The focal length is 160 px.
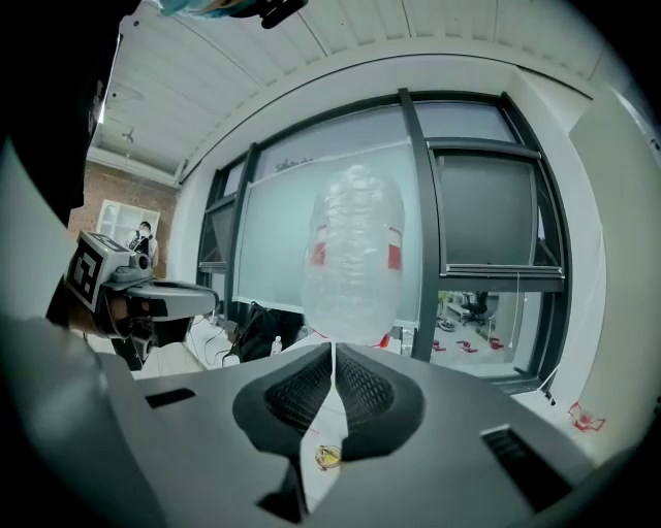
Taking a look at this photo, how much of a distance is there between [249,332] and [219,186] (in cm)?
252.7

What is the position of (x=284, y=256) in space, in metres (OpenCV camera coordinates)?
(-0.409, -0.078, 1.277)

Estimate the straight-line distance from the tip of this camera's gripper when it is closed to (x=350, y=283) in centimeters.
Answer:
23.5

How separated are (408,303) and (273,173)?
1.77 metres

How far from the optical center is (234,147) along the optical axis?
1.69 meters

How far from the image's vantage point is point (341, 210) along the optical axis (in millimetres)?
370

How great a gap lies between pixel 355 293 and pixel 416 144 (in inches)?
44.12

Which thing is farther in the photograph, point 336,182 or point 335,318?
point 336,182

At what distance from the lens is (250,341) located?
1060 mm

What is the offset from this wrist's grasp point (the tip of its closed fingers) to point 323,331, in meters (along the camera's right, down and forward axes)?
(-0.016, 0.109, 0.257)

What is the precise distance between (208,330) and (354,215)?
201.2 cm

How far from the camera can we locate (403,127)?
94.2 cm

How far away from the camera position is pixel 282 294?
1.25 metres

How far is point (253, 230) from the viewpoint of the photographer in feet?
4.94

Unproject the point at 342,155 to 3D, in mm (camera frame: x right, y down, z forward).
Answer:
(77, -927, 1146)

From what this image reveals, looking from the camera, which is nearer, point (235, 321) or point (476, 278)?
point (476, 278)

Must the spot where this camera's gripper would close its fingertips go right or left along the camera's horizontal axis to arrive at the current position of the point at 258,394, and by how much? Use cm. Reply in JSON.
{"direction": "left", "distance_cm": 2.1}

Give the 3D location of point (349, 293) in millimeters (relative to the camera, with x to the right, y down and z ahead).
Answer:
(35, 60, 331)

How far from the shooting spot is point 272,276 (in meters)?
1.32

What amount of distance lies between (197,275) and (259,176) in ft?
5.67

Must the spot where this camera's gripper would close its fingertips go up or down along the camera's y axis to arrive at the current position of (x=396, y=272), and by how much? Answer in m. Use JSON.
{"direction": "up", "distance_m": 0.035}

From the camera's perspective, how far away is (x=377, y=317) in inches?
12.89

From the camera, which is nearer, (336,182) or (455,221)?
(336,182)

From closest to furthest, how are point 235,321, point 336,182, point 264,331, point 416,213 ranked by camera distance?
point 336,182 → point 416,213 → point 264,331 → point 235,321

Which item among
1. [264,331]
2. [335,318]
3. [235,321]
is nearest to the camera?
[335,318]

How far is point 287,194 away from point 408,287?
50.03 inches

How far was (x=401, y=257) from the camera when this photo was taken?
15.90 inches
